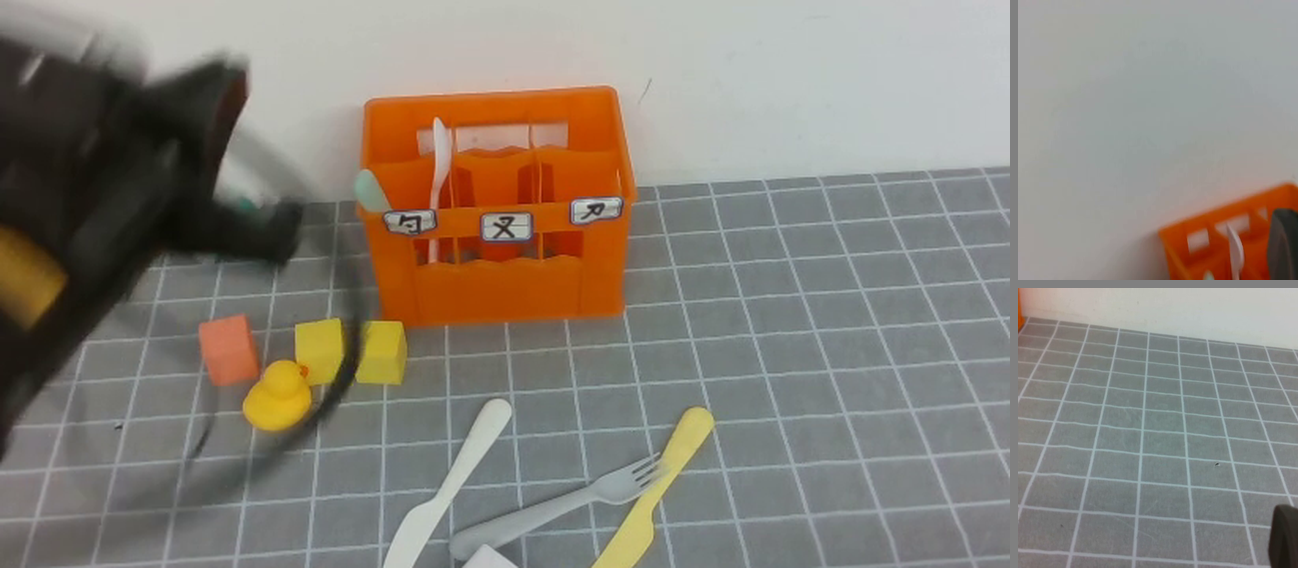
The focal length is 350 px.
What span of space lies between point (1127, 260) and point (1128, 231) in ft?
0.154

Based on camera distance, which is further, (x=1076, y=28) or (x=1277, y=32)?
(x=1277, y=32)

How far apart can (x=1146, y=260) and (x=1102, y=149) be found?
0.588 feet

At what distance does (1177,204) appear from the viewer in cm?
47.9

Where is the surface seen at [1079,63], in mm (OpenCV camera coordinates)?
(-84, -82, 379)

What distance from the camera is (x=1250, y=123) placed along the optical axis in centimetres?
48.7

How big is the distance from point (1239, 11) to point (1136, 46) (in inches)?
5.47

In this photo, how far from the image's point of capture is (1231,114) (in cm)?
47.0

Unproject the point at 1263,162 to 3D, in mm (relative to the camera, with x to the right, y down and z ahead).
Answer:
(155, 33, 518)

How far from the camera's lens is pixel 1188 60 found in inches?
16.63

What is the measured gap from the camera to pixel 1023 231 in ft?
1.344

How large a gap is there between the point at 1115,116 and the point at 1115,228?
0.488 ft

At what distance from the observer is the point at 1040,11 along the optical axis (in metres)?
0.362

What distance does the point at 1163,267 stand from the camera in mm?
505

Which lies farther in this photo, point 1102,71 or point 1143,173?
point 1143,173

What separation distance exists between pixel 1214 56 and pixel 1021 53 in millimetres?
221

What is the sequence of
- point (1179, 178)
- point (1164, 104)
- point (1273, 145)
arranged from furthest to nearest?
point (1273, 145), point (1179, 178), point (1164, 104)

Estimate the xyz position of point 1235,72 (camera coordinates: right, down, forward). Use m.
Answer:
(0.099, -0.086, 0.454)

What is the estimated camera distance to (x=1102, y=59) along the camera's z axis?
0.386m

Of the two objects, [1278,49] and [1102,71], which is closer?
[1102,71]

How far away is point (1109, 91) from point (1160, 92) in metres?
0.062

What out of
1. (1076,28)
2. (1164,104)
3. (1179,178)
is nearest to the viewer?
(1076,28)

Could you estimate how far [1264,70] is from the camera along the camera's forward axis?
470mm
